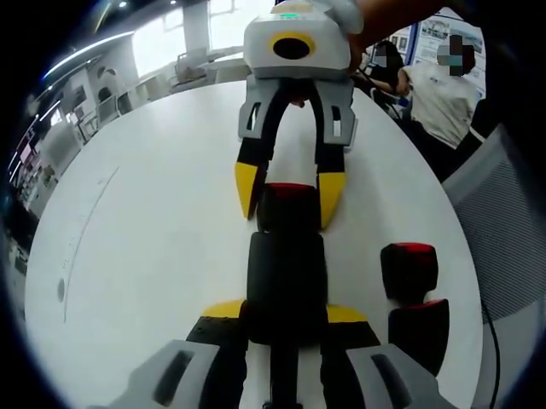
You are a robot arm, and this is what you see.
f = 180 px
From the camera, how far is the spot at 198,296?
=> roughly 0.126 metres
Camera-to-spot at 334,176 range?
=> roughly 0.141 metres
Need the farther of the spot at 380,242 and the spot at 318,70 from the camera.
=> the spot at 380,242
What's the camera's distance to the spot at 294,106?
=> roughly 0.325 metres
How much depth separates the spot at 376,288 from the spot at 184,135?
=> roughly 0.128 metres
Measure the spot at 198,296 to the spot at 376,288, straight line.
=> roughly 0.148 metres
